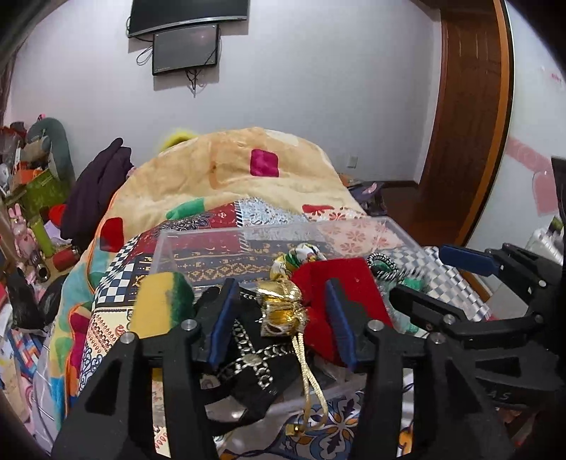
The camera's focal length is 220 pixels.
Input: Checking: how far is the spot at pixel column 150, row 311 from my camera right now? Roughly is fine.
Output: 0.09 m
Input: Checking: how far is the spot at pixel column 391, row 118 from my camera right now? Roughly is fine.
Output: 1.52 m
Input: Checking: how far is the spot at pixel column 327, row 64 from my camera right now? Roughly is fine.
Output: 1.16 m
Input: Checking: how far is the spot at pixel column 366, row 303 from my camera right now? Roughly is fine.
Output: 0.13 m
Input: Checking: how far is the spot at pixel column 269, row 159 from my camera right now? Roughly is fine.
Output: 0.62 m
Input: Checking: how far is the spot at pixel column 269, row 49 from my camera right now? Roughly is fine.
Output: 1.02 m
